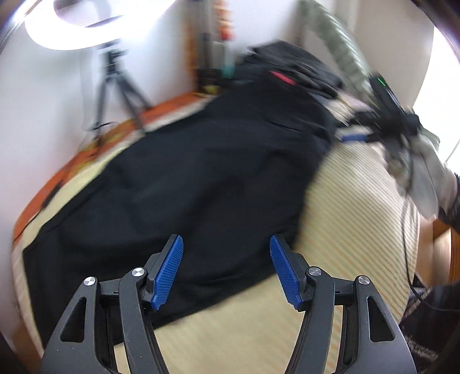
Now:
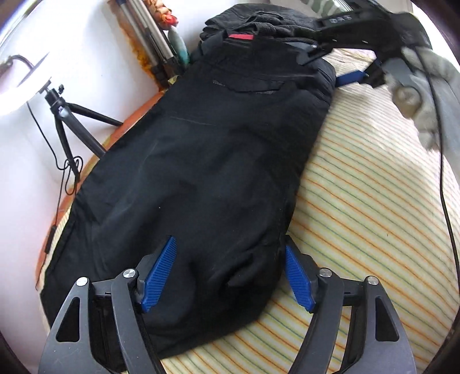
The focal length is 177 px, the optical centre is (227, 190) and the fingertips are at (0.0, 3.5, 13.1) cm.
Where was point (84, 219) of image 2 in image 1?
[117, 183]
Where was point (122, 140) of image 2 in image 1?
[170, 126]
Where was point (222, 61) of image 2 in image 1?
[264, 93]
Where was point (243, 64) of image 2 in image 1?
[279, 101]
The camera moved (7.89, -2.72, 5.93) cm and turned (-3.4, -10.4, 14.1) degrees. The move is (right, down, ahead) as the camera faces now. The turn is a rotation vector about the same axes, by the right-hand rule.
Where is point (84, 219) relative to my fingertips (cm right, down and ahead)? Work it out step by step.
Same point in image 1: (117, 183)
Lens distortion: too large to triangulate
Depth by eye ≈ 17.8 cm
Right of the camera ≈ -19.4 cm
Down from the camera ≈ 3.8 cm
Offset = (right, down, depth) - fingertips = (-19.4, 3.8, 17.8) - (0.0, 3.5, 13.1) = (-19.4, 0.3, 4.7) cm
Is that point where the fingertips would close? no
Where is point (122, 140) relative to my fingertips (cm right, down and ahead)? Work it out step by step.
Same point in image 1: (170, 126)
Lens distortion: too large to triangulate
Depth by eye ≈ 21.6 cm
Right of the camera ≈ -15.4 cm
Down from the camera ≈ -7.2 cm
Offset = (right, down, depth) - fingertips = (-15.4, -7.2, 21.6) - (0.0, 3.5, 13.1) = (-15.4, -10.7, 8.5) cm
Is that point where the fingertips would close? no
